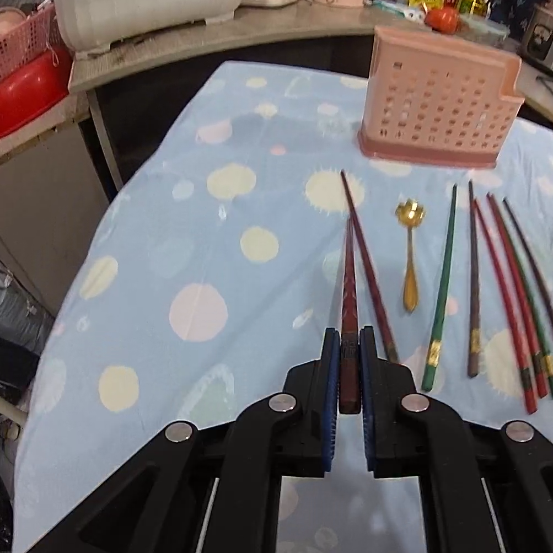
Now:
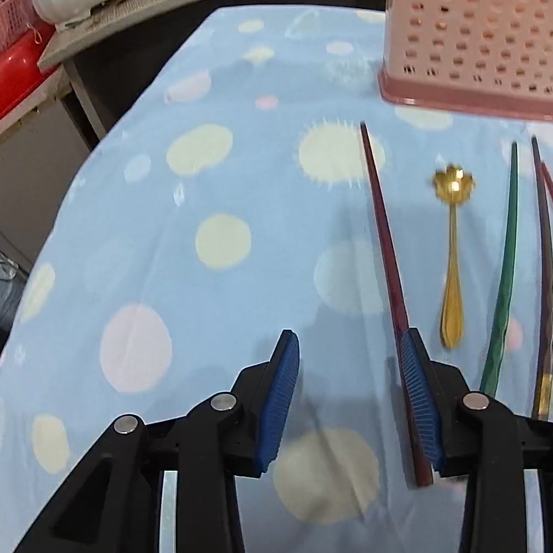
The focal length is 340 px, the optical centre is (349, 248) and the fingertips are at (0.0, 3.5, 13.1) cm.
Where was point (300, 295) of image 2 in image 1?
[313, 281]
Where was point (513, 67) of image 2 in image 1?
[457, 130]
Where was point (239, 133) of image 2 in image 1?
[260, 173]
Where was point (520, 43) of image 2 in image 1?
[463, 113]
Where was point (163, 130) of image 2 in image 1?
[198, 163]
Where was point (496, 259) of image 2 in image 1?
[439, 260]
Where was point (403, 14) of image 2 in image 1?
[382, 94]
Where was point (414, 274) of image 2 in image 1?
[384, 269]
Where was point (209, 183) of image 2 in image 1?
[243, 206]
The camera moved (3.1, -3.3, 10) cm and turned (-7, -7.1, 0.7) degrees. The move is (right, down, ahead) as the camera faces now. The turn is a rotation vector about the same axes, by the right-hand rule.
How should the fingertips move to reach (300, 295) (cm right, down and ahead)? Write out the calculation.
Same point in image 1: (313, 281)
Lens distortion: small
With the camera's turn undone = (313, 281) rotated by (7, 7.1, -0.7) degrees = (356, 239)
Parallax in x = 356 - 300 = 56 px
Pixels from centre = 356 - 349 = 7 px
Depth = (focal length * move right - pixels from centre * move ahead) / parallax = (340 * 3.1 - 7 * 10) / 56 = (1054 - 70) / 56 = 984 / 56 = 17.6 cm
Right of the camera = (x - centre x) * depth / focal length = (300 - 349) * 17.6 / 340 = -2.5 cm
Down from the camera = (y - centre y) * depth / focal length = (295 - 248) * 17.6 / 340 = 2.4 cm
From the fingertips = (right, down, depth) - fingertips = (-2.5, 2.4, 17.6) - (0.0, 3.5, 13.1) = (-2.5, -1.1, 4.5) cm
Between the fingers? no
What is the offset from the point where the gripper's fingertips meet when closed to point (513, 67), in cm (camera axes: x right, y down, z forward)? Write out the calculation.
Same point in image 1: (457, 130)
Lens distortion: too large to triangulate
Estimated depth ≈ 22.6 cm
Right of the camera ≈ 13.5 cm
Down from the camera ≈ -14.9 cm
From the fingertips = (right, down, depth) - fingertips = (13.5, -14.9, 22.6) - (0.0, 3.5, 13.1) = (13.5, -18.4, 9.5) cm
Between the fingers? no
